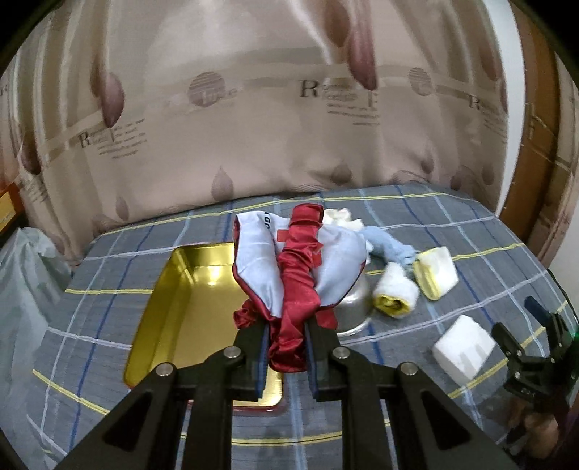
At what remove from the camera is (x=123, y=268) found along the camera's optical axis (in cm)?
37.3

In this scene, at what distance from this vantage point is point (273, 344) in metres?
0.09

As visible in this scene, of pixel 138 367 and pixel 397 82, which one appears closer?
pixel 138 367

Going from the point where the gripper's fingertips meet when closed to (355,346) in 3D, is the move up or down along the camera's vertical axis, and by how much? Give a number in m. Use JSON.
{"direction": "down", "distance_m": 0.081}

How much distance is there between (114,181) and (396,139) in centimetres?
73.5

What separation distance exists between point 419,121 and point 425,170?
0.501 ft

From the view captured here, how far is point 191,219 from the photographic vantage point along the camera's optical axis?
485mm

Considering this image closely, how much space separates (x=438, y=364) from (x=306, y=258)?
0.789 ft

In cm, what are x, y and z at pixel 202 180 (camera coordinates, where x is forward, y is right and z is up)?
(47.9, -19.5, 16.2)

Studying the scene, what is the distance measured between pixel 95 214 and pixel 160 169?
0.28 m

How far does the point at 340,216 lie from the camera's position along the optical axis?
1.333 ft

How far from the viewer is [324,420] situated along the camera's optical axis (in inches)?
6.86

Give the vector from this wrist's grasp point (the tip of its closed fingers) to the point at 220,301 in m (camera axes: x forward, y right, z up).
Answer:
(0.180, -0.094, -0.040)

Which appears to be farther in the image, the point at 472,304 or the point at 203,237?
the point at 203,237

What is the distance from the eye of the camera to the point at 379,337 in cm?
24.5

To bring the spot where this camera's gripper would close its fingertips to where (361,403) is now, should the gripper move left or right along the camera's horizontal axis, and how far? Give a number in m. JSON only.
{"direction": "right", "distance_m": 0.022}

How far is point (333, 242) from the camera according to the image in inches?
4.71

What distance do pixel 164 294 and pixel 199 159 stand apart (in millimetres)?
315

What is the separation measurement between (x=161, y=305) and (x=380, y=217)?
44.4cm

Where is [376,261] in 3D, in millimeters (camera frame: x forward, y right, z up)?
(351, 152, -19)

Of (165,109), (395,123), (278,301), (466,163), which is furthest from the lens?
(466,163)

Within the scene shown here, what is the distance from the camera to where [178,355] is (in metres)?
0.24

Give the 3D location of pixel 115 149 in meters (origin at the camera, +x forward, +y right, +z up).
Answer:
(0.382, -0.415, 0.244)

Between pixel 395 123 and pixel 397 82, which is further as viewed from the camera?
pixel 395 123

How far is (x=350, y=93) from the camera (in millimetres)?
363

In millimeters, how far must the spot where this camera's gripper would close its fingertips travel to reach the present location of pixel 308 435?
153

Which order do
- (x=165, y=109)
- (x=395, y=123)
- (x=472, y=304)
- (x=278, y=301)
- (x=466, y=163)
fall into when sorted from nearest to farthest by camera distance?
(x=278, y=301) < (x=472, y=304) < (x=165, y=109) < (x=395, y=123) < (x=466, y=163)
